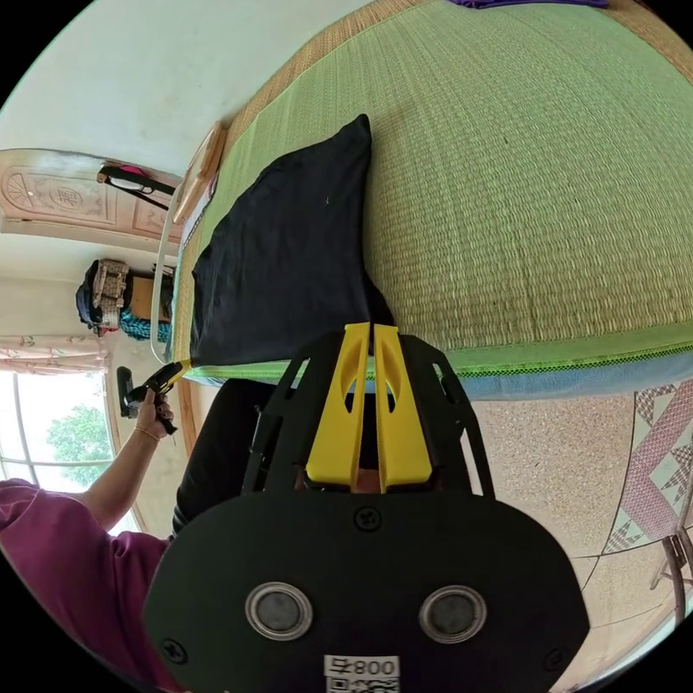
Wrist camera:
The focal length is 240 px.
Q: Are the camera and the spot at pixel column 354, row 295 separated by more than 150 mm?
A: yes
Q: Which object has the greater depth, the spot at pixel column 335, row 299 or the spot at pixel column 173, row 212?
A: the spot at pixel column 173, row 212
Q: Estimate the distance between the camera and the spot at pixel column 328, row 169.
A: around 296 mm
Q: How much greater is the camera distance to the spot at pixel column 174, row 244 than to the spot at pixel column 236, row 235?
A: around 1404 mm
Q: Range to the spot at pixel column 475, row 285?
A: around 179 mm
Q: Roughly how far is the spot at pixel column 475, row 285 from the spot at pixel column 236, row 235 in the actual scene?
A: around 538 mm
